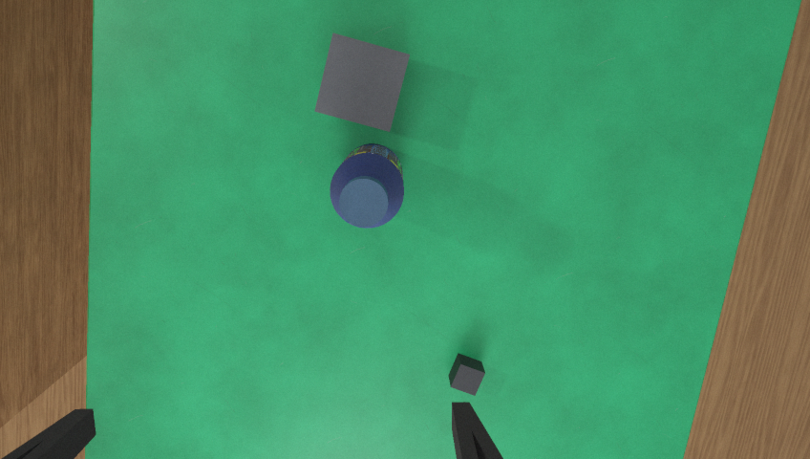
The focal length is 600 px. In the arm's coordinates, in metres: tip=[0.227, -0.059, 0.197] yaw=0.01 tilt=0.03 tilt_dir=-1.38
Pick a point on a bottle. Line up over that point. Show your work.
Bottle: at (368, 186)
Spot straight below the gripper: (357, 196)
Gap right in the image ≈ 0.007 m
Gap up in the image ≈ 0.006 m
Image right, in the arm's axes = (cos(yaw), sin(yaw)) = (cos(0.01), sin(0.01)) = (1.000, 0.010)
Image up, in the arm's axes = (-sin(yaw), cos(yaw)) = (-0.010, 1.000)
Move = gap right × image right + gap up × image up = 0.007 × (1.000, 0.010) + 0.006 × (-0.010, 1.000) = (0.007, 0.006) m
Target = tip + move = (0.227, -0.059) + (0.007, 0.006) = (0.234, -0.053) m
Length of the move = √(0.007² + 0.006²) = 0.009 m
Lined up already (within 0.02 m)? 0.009 < 0.02, so yes
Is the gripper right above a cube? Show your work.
Cube: at (361, 82)
Spot straight below the gripper: (357, 196)
Gap right in the image ≈ 0.001 m
Gap up in the image ≈ 0.069 m
Image right, in the arm's axes = (cos(yaw), sin(yaw)) = (cos(0.01), sin(0.01)) = (1.000, 0.010)
Image up, in the arm's axes = (-sin(yaw), cos(yaw)) = (-0.010, 1.000)
Move = gap right × image right + gap up × image up = 0.001 × (1.000, 0.010) + 0.069 × (-0.010, 1.000) = (0.000, 0.069) m
Target = tip + move = (0.227, -0.059) + (0.000, 0.069) = (0.227, 0.010) m
Length of the move = √(0.000² + 0.069²) = 0.069 m
Lined up (within 0.02 m)? 0.069 ≥ 0.02, so no
